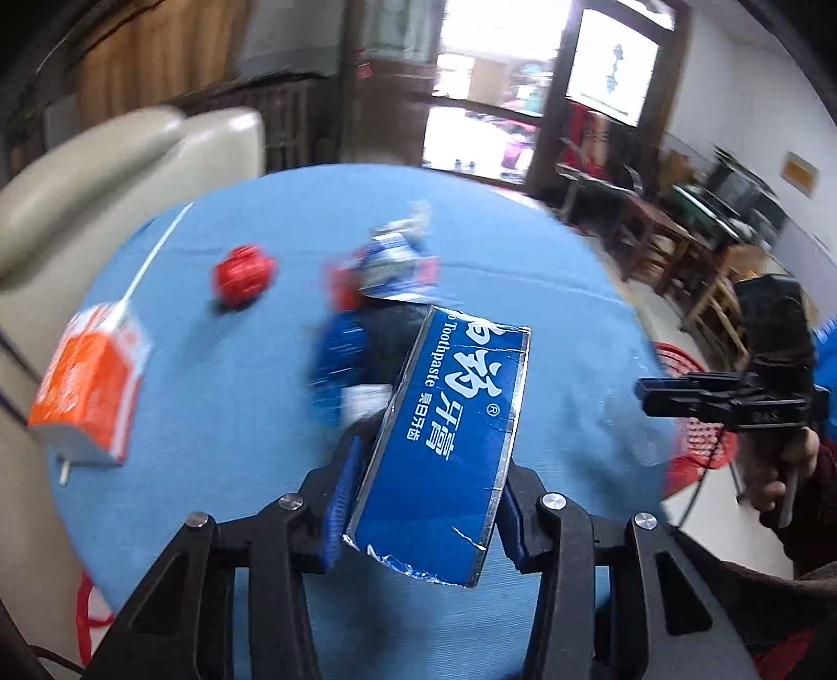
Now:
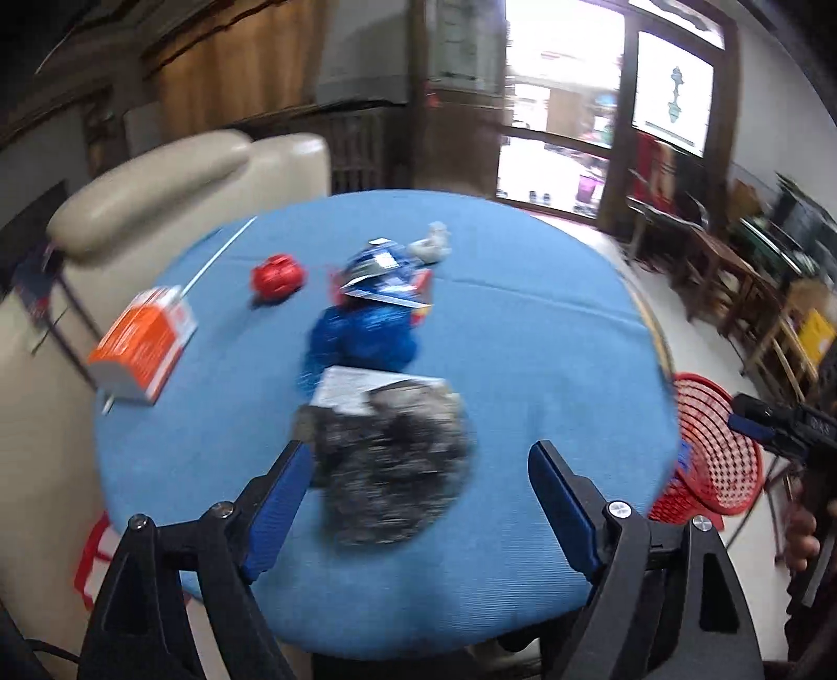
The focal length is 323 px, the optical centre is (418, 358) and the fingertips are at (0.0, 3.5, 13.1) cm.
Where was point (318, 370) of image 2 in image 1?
[334, 390]
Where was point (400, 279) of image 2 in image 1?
[417, 272]
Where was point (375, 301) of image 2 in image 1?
[397, 301]
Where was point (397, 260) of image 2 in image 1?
[410, 252]
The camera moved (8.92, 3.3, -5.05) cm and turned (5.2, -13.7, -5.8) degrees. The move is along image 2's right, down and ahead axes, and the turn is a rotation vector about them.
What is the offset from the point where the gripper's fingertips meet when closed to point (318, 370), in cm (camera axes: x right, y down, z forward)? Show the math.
In image 1: (334, 390)
Lens distortion: small
Without the rotation = (334, 390) rotated by (-5.2, 13.7, 5.8) degrees = (408, 414)
Disparity in x = 408 − 318 = 90 px
Pixels from centre = 408 − 418 = -10 px
Depth = (focal length × move right − pixels from centre × move ahead) / disparity = (323 × 8.92 − (-10) × (-5.05)) / 90 = (2881.16 − 50.5) / 90 = 2830.66 / 90 = 31.5 cm
Right of the camera ≈ -10.1 cm
Down from the camera ≈ 1.1 cm
From the fingertips = (right, down, depth) − fingertips = (-10.1, 1.1, 31.5) − (0.0, 3.5, 13.1) = (-10.1, -2.4, 18.4) cm
Would the fingertips close on that exact spot? no
